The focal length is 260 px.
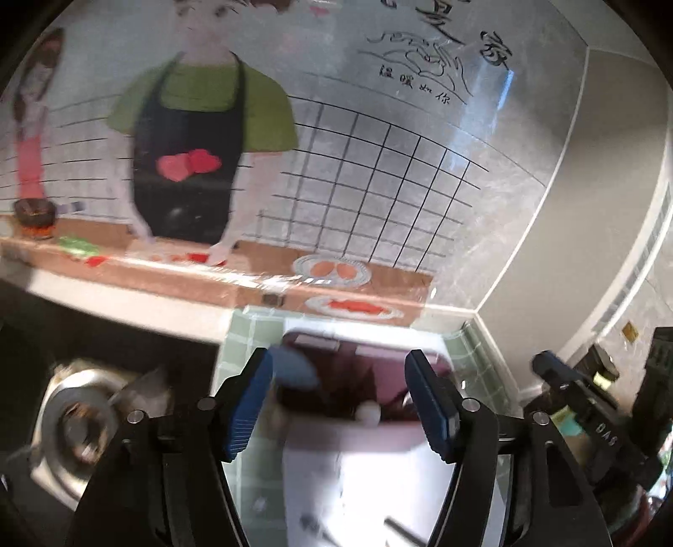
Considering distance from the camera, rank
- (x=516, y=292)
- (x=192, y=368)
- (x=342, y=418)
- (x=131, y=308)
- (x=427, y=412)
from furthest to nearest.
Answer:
(x=516, y=292) > (x=131, y=308) > (x=192, y=368) > (x=342, y=418) > (x=427, y=412)

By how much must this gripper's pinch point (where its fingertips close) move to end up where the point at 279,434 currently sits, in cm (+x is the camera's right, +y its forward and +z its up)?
(-5.7, 9.2, -11.5)

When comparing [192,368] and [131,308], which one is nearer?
[192,368]

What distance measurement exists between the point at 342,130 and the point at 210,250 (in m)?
0.236

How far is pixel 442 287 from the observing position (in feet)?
1.401

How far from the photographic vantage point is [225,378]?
11.28 inches

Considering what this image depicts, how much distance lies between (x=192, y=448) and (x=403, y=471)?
29.8 centimetres

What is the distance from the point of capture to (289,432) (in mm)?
210

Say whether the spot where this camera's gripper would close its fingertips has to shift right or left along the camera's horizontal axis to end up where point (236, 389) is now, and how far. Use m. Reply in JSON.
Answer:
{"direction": "left", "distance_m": 0.037}

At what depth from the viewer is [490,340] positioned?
41.9 cm

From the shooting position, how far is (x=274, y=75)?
205 millimetres

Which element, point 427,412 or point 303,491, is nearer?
point 427,412

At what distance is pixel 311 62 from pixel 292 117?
0.070 metres

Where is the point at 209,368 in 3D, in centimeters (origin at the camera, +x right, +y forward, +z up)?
(-16.3, 28.9, -10.7)

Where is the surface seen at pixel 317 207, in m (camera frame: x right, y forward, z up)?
(-0.025, 0.316, 0.096)

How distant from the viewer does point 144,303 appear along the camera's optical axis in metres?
0.328

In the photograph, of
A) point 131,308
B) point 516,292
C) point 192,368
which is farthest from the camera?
point 516,292

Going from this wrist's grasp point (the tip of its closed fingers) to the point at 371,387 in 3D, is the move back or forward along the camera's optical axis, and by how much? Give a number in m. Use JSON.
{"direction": "forward", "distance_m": 0.105}

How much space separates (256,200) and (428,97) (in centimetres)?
24.6

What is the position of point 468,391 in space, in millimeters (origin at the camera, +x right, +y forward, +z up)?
(227, 379, -184)

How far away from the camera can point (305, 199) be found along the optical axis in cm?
30.6

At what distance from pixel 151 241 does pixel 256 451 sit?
1.043 ft

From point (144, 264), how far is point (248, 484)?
1.120 ft

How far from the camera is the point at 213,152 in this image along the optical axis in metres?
0.251

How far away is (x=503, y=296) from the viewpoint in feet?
1.362

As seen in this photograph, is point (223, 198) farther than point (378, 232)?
No

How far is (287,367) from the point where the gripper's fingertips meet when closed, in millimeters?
102
